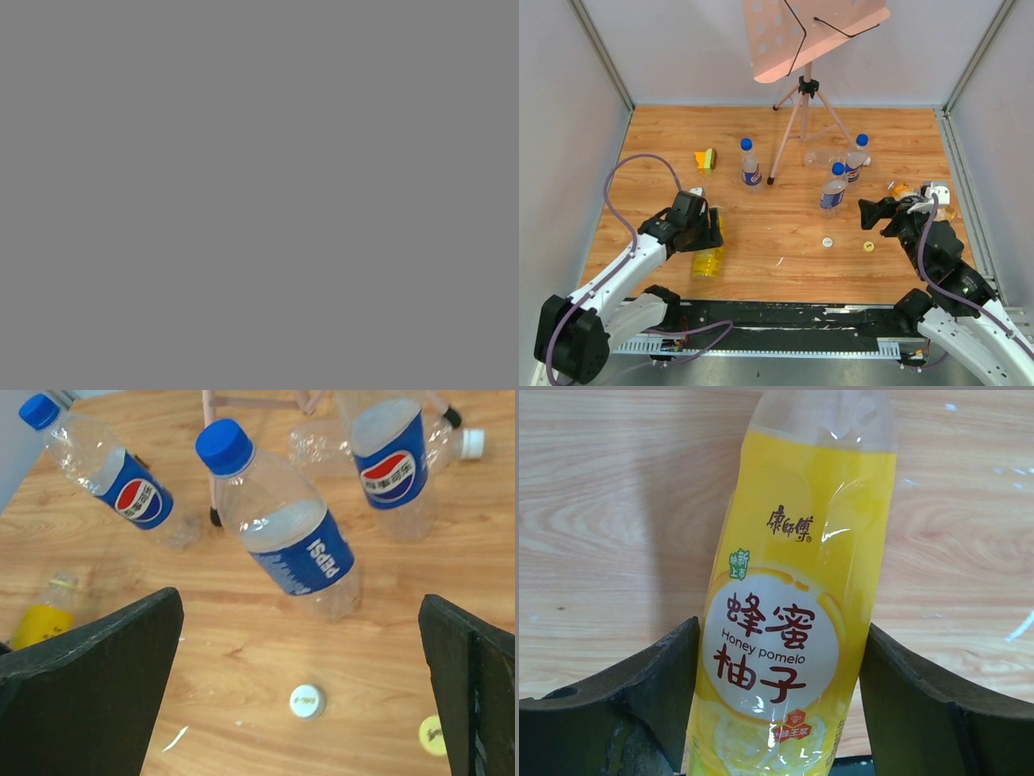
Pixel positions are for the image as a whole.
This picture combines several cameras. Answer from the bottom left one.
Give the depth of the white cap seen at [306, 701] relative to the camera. Approximately 360 mm.
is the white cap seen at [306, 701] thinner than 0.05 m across Yes.
